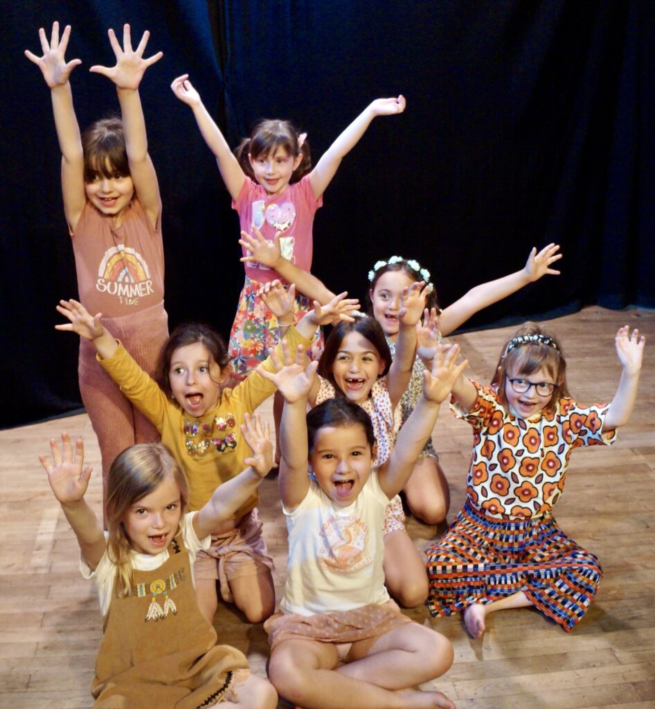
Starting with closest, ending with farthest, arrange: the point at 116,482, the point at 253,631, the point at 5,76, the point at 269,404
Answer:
the point at 116,482
the point at 253,631
the point at 5,76
the point at 269,404

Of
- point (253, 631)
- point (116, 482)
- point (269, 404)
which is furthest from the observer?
point (269, 404)

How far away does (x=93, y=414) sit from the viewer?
2.73 meters

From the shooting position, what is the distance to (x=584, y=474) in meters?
3.31

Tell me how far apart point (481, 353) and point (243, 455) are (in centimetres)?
215

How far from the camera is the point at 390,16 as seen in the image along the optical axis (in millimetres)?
4082

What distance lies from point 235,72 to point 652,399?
2.31 metres

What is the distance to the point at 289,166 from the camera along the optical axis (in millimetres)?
3070

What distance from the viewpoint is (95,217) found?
104 inches

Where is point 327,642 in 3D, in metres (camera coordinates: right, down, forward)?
(0.00, 0.74, 2.29)

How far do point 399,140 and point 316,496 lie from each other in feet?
8.10

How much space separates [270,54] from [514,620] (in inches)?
102

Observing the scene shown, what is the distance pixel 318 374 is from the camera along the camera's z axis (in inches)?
109

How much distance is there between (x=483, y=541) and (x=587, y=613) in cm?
36

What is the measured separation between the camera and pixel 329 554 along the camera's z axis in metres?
2.29

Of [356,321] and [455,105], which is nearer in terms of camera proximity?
[356,321]

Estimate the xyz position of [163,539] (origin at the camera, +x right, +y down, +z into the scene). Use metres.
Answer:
(-0.38, 0.43, 2.08)

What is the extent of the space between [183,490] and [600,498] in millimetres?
1691

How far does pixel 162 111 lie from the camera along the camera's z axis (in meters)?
3.68

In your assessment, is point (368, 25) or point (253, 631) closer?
point (253, 631)

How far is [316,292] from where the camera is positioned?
3061mm

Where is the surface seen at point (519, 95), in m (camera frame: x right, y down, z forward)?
(0.97, -1.31, 4.50)
